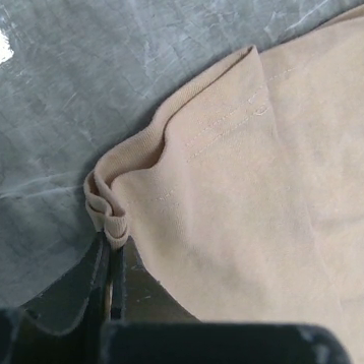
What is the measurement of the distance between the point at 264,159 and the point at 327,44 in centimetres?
6.2

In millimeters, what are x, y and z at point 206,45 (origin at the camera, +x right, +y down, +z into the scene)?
(9, -55, 163)

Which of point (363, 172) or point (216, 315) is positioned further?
point (363, 172)

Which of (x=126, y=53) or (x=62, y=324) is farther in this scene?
(x=126, y=53)

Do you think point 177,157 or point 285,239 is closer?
point 177,157

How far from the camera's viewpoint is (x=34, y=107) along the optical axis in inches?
5.14

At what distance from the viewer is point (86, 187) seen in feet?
0.48

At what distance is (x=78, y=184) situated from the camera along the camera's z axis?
0.15m

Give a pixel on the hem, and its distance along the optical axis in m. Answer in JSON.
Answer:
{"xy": [106, 216], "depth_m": 0.149}

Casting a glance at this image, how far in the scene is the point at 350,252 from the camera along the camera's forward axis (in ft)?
0.84

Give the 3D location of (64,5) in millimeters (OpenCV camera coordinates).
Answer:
(-38, -58, 128)

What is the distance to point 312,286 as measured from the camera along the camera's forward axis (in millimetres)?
243

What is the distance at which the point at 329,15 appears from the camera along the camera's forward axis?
0.647ft

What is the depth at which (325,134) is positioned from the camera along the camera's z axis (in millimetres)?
215

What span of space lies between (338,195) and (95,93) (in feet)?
0.51

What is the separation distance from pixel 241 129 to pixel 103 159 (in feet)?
0.22

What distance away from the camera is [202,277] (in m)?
0.19

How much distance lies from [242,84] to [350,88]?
74 millimetres
